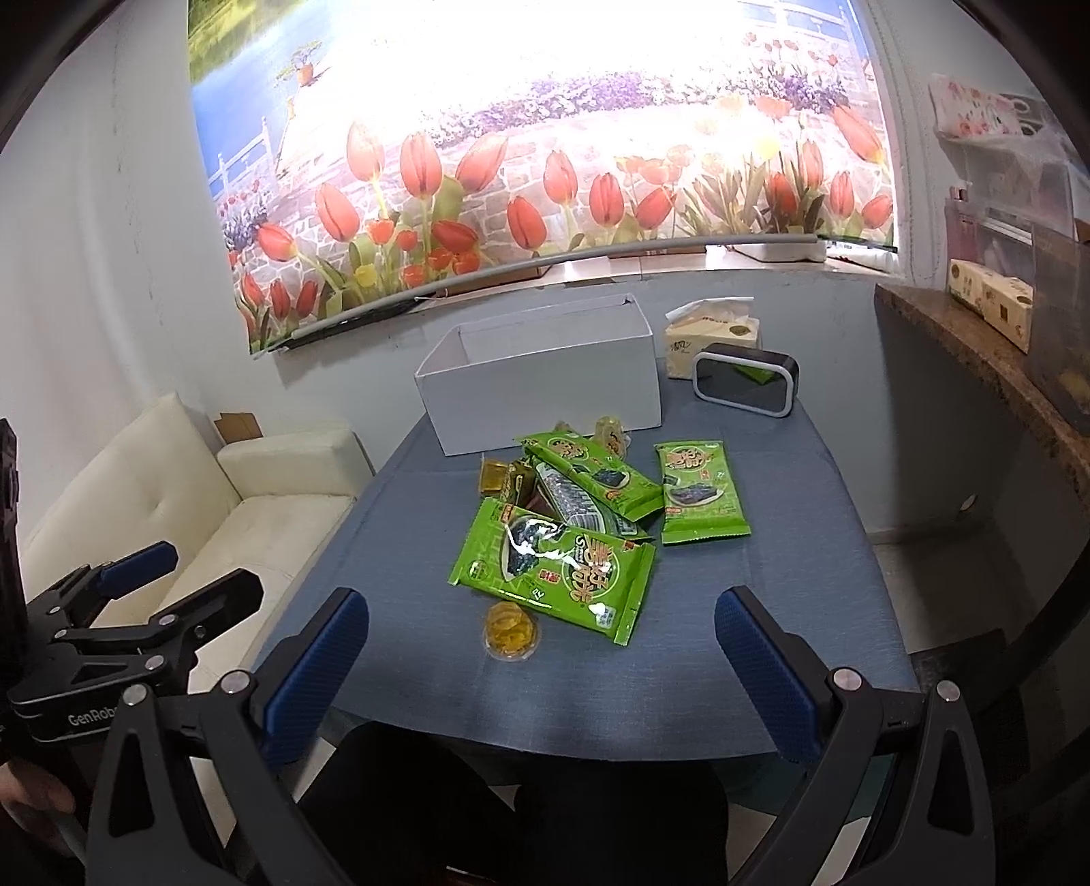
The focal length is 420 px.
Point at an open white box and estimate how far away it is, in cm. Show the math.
Pixel: (545, 375)
Edges: (418, 390), (655, 357)
Size in the image = sqrt((655 - 418)^2 + (390 - 357)^2) = 239 px
Real size ≈ 28.4 cm
Distance from the camera = focal length * real size / size in the image = 420 * 28.4 / 239 = 49.9 cm
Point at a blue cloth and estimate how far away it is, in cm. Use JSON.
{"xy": [783, 545], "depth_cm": 31.7}
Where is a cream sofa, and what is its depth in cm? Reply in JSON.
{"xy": [204, 497], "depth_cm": 103.2}
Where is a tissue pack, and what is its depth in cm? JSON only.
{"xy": [712, 337], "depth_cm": 51.6}
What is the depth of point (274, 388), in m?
1.010
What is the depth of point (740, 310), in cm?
50.7
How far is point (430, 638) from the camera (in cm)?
32.5
